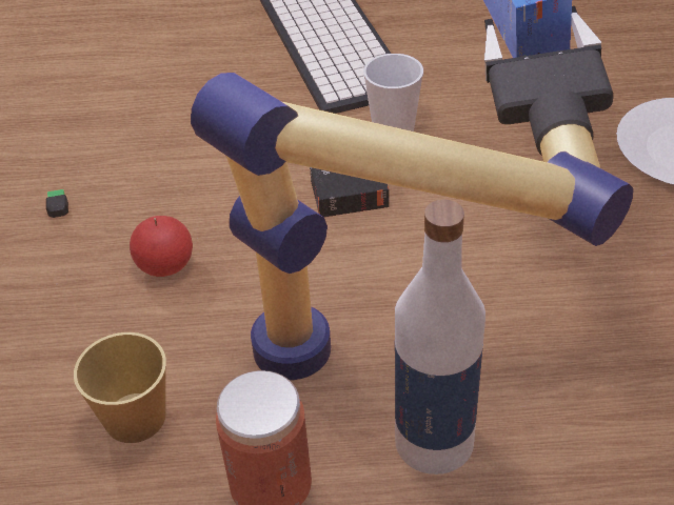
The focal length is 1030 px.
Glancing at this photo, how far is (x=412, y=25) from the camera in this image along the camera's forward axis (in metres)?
1.503

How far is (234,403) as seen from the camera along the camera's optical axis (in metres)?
0.874

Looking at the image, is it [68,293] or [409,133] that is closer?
[409,133]

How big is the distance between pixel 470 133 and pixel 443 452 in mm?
514

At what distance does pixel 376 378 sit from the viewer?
105.0 centimetres

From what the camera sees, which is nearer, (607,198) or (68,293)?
(607,198)

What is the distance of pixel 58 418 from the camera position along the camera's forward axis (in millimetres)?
1031

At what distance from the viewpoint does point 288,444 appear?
2.847 ft

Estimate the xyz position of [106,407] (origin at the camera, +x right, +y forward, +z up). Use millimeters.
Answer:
(-211, 946, -143)

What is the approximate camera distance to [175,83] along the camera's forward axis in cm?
142.6

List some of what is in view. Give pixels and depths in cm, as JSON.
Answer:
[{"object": "bottle", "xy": [438, 350], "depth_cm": 83.8}, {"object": "cup", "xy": [123, 379], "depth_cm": 103.0}, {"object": "plug", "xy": [57, 203], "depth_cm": 123.6}]

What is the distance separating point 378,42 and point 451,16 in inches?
5.56

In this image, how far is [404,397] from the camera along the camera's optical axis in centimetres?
90.6

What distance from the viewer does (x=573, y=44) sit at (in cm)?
145.3

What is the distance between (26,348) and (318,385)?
31.7 centimetres

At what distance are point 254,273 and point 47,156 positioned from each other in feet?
1.163

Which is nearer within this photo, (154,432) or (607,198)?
(607,198)

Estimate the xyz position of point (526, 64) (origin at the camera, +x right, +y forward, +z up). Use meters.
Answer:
(0.187, 1.018, 0.186)
